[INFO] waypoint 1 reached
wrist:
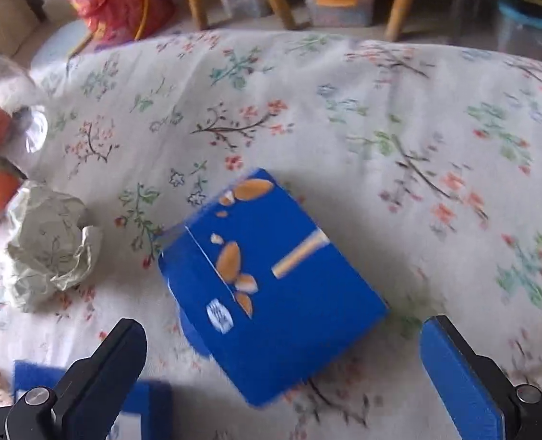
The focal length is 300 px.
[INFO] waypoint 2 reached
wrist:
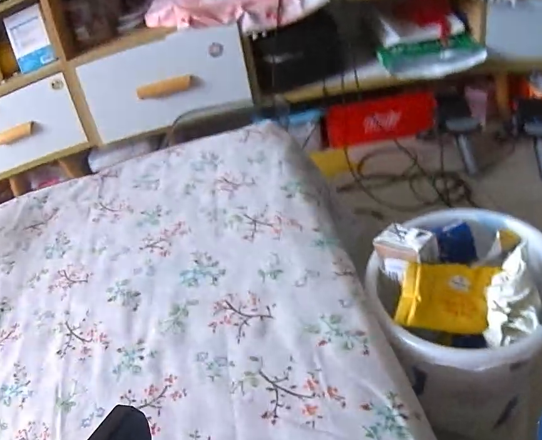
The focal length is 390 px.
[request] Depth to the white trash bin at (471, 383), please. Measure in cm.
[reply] 30.6 centimetres
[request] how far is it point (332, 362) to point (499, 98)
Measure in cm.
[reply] 101.7 centimetres
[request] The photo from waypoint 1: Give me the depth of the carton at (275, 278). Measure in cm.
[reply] 13.3 centimetres
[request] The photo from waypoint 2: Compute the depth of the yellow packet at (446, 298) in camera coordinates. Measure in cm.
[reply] 34.0 centimetres
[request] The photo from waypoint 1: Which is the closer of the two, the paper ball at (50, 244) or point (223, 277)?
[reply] Point (223, 277)
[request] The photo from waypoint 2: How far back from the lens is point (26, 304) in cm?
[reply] 46.0 centimetres
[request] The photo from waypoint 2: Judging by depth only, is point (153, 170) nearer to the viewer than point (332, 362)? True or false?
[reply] False
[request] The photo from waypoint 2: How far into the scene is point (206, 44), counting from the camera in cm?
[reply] 89.0 centimetres
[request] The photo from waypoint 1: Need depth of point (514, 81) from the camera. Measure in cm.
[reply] 18.0 centimetres
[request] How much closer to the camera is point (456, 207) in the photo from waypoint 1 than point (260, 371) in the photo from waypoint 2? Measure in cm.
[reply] 15.8 centimetres
